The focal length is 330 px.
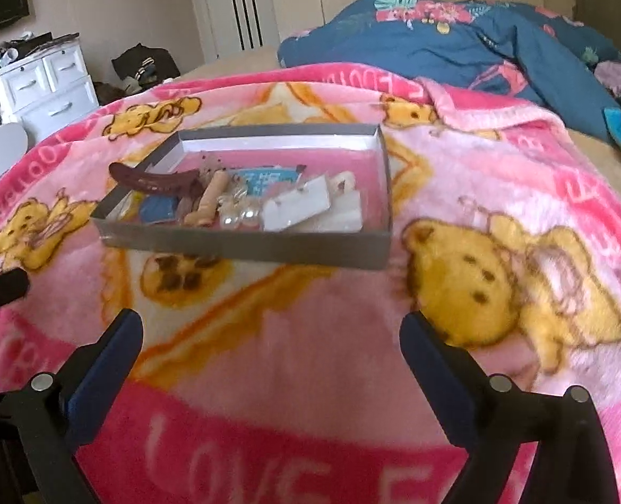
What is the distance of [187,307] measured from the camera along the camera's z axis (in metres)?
0.242

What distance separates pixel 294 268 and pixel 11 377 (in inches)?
10.73

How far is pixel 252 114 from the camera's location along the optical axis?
0.569 m

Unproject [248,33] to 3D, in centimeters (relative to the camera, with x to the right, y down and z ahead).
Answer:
(-59.4, -227.0, 278.7)

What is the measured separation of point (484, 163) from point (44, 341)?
51.6cm

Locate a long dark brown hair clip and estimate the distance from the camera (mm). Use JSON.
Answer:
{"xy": [155, 184], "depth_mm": 318}

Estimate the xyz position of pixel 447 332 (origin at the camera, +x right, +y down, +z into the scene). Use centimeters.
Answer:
(9.6, 5.7, 21.0)

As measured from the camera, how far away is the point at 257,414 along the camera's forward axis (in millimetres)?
178

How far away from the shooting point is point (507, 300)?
0.219 meters

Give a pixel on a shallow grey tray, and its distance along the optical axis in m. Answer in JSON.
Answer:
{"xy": [253, 245], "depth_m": 0.269}

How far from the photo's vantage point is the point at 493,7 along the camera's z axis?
1.476 ft

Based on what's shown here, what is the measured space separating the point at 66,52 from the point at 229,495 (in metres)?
1.813

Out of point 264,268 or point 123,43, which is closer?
point 264,268

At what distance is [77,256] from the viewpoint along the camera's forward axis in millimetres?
294

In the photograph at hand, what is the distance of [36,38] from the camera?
0.890m

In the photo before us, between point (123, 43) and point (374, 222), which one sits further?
point (123, 43)

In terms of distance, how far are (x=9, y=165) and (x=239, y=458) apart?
1.410 m

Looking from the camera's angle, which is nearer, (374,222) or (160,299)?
(160,299)

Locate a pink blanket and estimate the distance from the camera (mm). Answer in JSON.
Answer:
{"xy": [327, 354], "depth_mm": 208}

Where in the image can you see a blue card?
[266, 180]

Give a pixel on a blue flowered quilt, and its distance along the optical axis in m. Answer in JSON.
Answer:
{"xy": [460, 36], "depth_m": 0.497}

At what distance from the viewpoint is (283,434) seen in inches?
6.61
